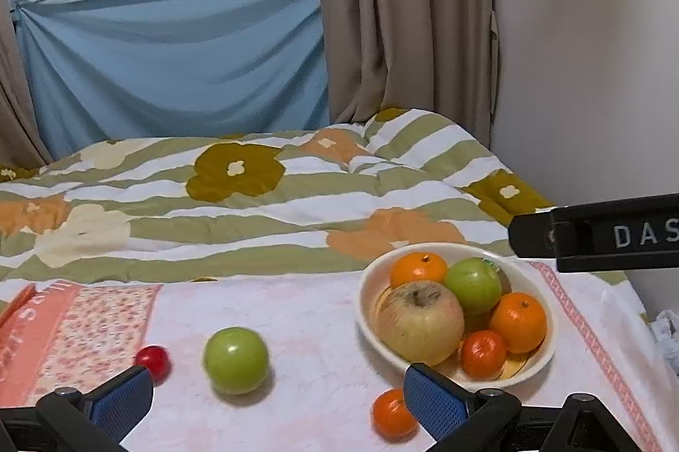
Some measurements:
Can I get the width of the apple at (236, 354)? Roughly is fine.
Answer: about 2 inches
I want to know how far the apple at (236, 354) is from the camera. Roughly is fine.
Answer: about 13 inches
